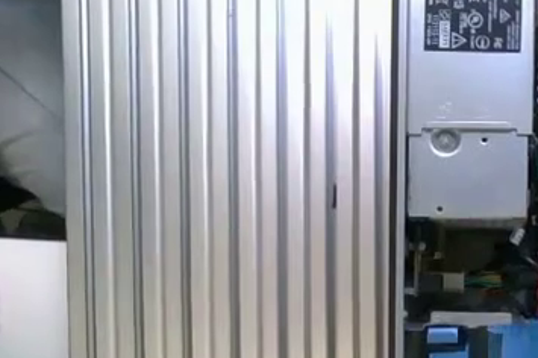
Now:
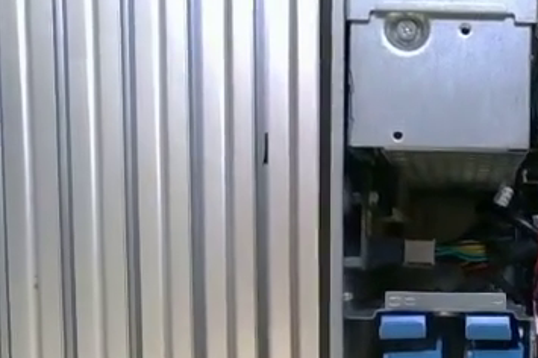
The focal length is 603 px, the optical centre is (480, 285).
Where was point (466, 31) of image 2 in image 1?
[484, 140]
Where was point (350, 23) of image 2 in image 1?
[409, 136]
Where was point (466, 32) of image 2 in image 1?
[484, 141]
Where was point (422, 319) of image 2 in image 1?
[455, 330]
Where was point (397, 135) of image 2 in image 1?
[439, 209]
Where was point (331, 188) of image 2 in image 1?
[396, 244]
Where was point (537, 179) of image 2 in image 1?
out of view
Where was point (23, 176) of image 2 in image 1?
[156, 220]
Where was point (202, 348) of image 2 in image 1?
[286, 350]
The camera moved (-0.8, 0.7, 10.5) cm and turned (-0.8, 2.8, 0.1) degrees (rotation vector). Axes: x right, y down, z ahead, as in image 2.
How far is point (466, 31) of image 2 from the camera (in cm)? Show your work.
In image 1: (484, 140)
Lens distortion: small
With the camera's turn undone = (484, 140) rotated by (0.8, -2.8, -0.1) degrees = (454, 131)
Disparity in y = 131 - 31 = 100 px
Pixels from centre = 131 - 285 = -154 px
Depth = (focal length * move down - pixels from centre * move ahead) / disparity = (603 * 0.7 - (-154) * 10.5) / 100 = (422.1 - (-1617)) / 100 = 2039.1 / 100 = 20.4 cm
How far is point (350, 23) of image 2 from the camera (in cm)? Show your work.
In image 1: (409, 136)
Lens distortion: small
With the camera's turn undone = (409, 136) rotated by (0.8, -2.8, -0.1) degrees = (378, 126)
Disparity in y = 126 - 23 = 103 px
Pixels from centre = 126 - 285 = -159 px
Depth = (focal length * move down - pixels from centre * move ahead) / disparity = (603 * 0.7 - (-159) * 10.5) / 103 = (422.1 - (-1669.5)) / 103 = 2091.6 / 103 = 20.3 cm
